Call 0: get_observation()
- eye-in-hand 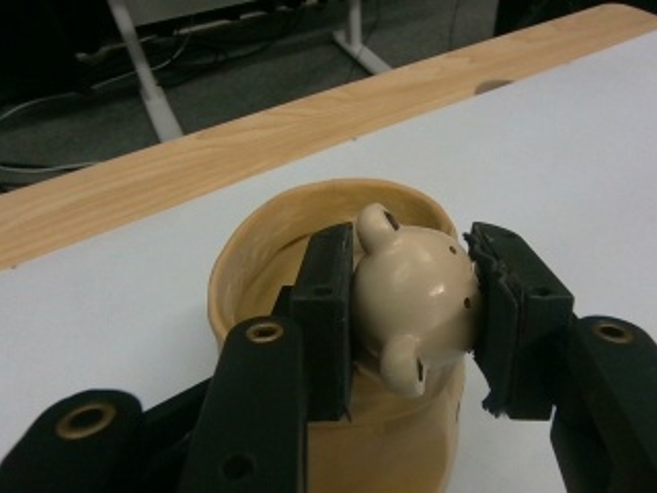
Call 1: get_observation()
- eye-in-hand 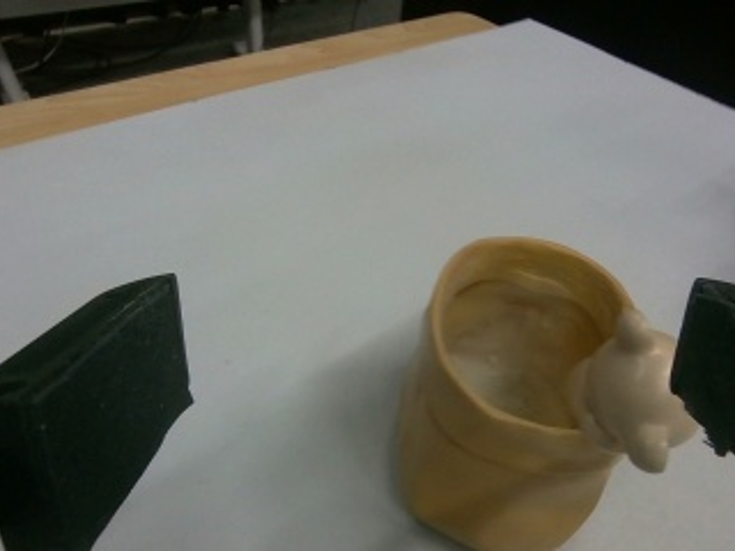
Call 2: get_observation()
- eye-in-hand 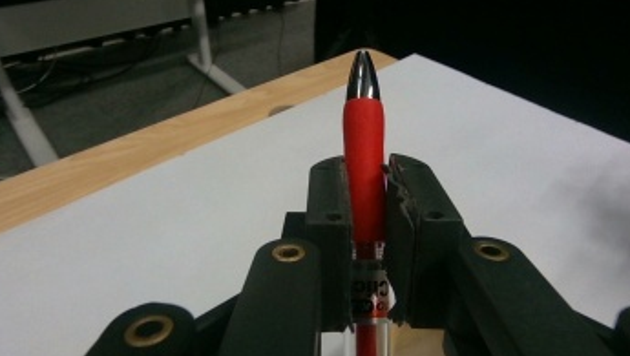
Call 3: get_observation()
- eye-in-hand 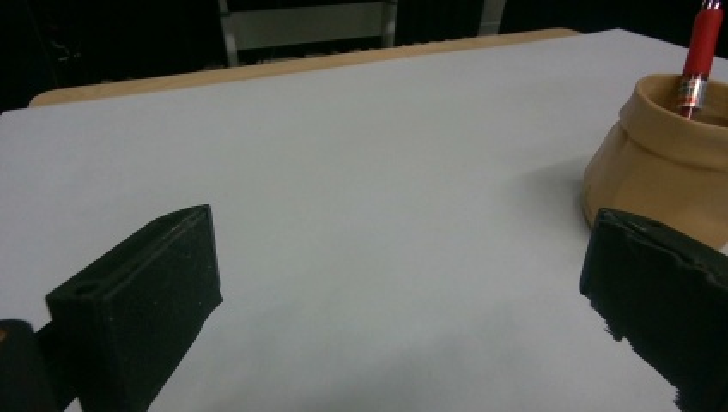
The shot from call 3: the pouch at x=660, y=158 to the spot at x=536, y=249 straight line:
73 mm
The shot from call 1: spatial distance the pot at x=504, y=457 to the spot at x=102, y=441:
100 mm
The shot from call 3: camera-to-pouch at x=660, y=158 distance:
178 mm
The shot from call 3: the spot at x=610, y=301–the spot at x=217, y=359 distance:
144 mm
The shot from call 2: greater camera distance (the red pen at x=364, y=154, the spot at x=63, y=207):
the spot at x=63, y=207
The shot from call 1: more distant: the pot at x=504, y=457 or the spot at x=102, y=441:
the pot at x=504, y=457
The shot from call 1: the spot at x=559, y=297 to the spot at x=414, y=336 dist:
78 mm
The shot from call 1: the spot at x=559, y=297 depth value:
177 mm
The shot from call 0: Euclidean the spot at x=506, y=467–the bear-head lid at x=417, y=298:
108 mm
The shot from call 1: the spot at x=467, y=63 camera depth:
462 mm
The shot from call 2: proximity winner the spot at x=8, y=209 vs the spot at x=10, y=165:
the spot at x=8, y=209
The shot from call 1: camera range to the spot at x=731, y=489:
194 mm
